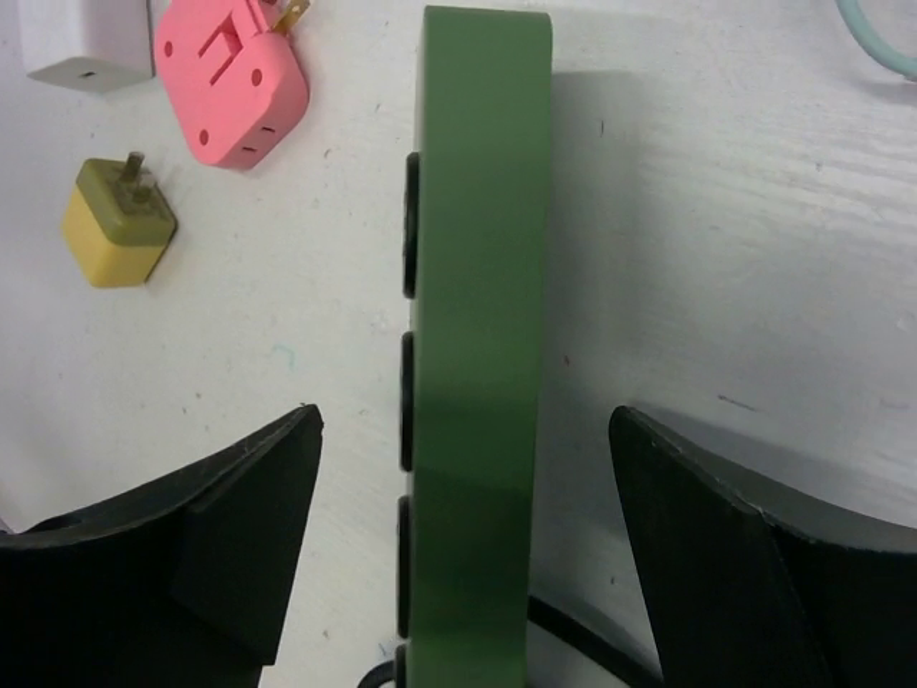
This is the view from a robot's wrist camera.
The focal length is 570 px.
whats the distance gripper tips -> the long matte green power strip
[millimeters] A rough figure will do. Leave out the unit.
63
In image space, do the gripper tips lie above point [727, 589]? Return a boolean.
True
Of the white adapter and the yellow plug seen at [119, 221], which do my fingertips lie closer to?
yellow plug
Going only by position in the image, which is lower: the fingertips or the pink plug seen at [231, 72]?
The fingertips
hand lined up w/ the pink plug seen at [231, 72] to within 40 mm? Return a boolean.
False
